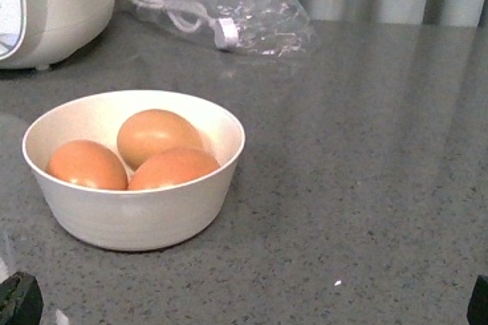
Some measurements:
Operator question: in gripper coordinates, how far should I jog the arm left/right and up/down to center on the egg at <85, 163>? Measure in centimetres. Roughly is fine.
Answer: left: 7, then down: 6
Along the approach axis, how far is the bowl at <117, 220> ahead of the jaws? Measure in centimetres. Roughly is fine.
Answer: 13
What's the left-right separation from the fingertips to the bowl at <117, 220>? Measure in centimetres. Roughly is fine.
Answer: left: 5
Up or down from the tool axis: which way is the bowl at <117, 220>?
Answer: down
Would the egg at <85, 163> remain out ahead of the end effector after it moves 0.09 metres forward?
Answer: yes
